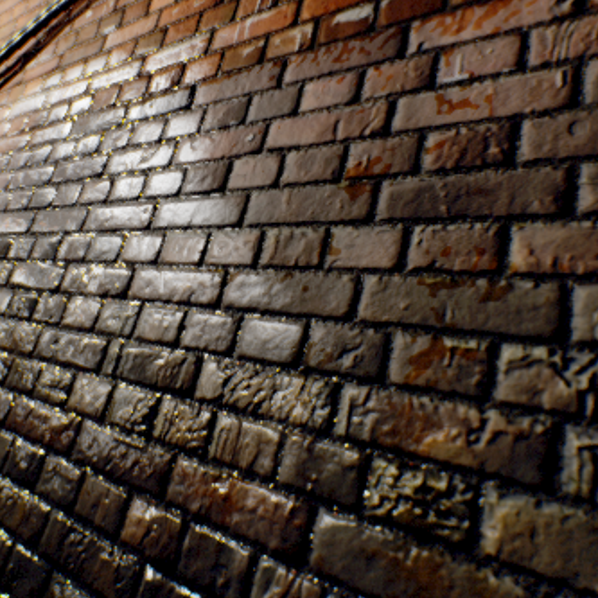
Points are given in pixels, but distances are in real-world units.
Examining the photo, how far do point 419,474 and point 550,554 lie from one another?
0.55 feet

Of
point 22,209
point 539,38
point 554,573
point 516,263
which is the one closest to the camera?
point 554,573

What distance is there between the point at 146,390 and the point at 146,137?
2.49 ft

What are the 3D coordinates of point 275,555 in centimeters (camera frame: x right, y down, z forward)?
(-5, 38, 96)

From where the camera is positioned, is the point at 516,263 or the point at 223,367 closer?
the point at 516,263

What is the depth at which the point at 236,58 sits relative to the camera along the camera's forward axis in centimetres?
146

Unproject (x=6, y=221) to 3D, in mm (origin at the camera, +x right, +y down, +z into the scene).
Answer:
(-1050, -273, 1907)

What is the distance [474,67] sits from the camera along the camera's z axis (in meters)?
1.05

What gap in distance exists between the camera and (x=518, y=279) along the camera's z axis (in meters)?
0.89

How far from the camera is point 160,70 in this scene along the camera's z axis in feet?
5.45

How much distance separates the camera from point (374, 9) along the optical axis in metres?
1.23

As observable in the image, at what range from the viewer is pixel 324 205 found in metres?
1.13

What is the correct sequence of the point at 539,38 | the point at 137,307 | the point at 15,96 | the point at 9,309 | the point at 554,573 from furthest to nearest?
the point at 15,96, the point at 9,309, the point at 137,307, the point at 539,38, the point at 554,573

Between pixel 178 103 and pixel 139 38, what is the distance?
47 centimetres

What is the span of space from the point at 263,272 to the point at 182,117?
62 centimetres

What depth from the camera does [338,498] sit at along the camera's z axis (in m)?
0.93

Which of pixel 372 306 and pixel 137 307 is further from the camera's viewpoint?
pixel 137 307

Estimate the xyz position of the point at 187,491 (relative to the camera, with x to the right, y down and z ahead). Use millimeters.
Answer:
(-209, 335, 1084)

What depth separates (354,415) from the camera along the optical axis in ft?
3.16

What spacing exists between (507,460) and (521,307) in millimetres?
204

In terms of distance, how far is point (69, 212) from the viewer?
66.1 inches

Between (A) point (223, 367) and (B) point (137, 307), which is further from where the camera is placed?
(B) point (137, 307)

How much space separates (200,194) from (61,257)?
541 mm
